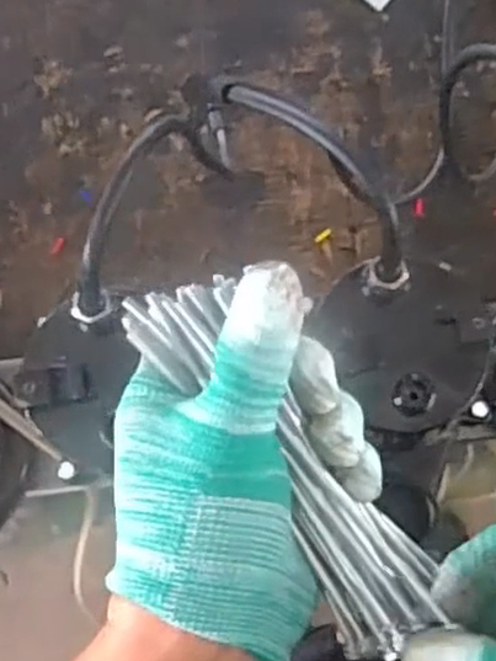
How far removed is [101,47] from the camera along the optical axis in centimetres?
66.1

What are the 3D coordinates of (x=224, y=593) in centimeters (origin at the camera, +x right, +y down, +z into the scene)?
(-0.7, 8.6, 26.8)

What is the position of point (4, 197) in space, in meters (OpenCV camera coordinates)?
(-0.182, -0.099, 0.648)

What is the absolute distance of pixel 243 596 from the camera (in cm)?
27.1

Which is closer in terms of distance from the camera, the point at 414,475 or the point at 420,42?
the point at 414,475

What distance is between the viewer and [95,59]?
2.168 feet

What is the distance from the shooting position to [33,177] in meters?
0.65

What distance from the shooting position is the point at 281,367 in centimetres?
27.6

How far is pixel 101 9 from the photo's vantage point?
66.8cm

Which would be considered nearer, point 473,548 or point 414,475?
point 473,548

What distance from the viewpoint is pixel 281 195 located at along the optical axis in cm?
63.7

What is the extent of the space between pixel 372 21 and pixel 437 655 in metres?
0.52

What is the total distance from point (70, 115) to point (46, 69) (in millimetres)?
39

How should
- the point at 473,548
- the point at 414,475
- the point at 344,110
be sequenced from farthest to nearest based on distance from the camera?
the point at 344,110, the point at 414,475, the point at 473,548

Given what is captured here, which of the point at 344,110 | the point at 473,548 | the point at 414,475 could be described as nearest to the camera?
the point at 473,548

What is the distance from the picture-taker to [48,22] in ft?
2.19

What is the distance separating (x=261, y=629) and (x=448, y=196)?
0.43 meters

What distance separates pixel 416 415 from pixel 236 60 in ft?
1.24

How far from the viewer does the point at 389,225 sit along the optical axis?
13.24 inches

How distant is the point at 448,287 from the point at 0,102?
37.0cm

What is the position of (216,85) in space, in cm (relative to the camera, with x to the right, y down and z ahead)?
(-1.3, -10.5, 36.6)
